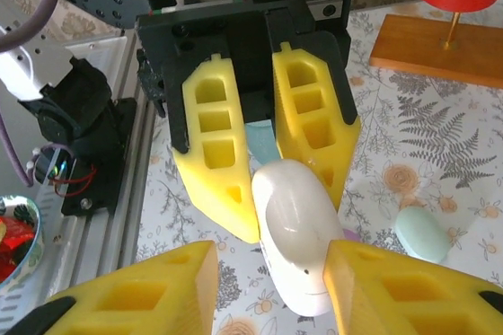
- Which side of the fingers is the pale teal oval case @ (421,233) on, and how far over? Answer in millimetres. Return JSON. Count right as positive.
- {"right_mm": 151}
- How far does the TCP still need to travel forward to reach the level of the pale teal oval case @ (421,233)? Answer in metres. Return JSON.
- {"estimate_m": 0.199}
